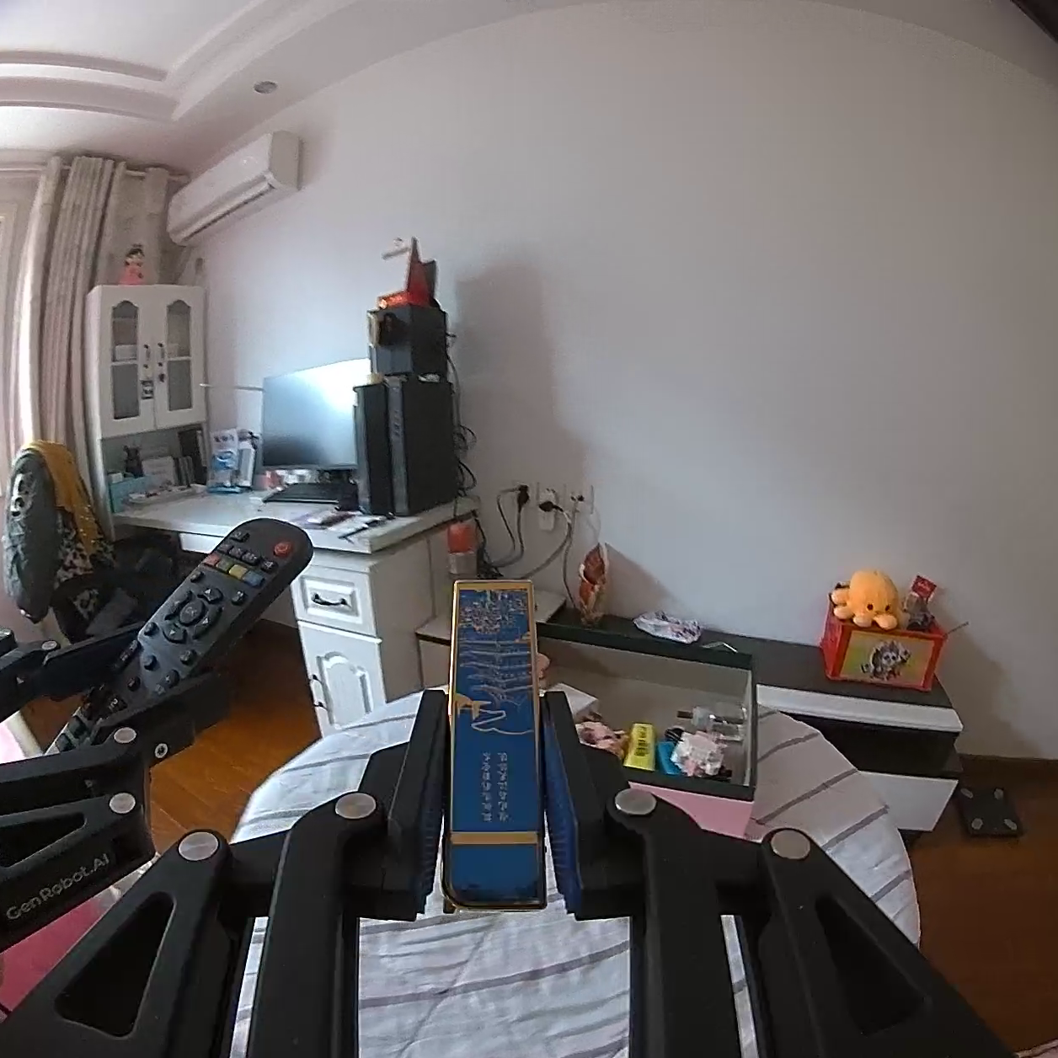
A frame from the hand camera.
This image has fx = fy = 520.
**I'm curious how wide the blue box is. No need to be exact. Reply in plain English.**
The blue box is roughly 17 millimeters across.

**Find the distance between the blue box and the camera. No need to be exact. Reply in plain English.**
The estimated depth of the blue box from the camera is 100 millimeters.

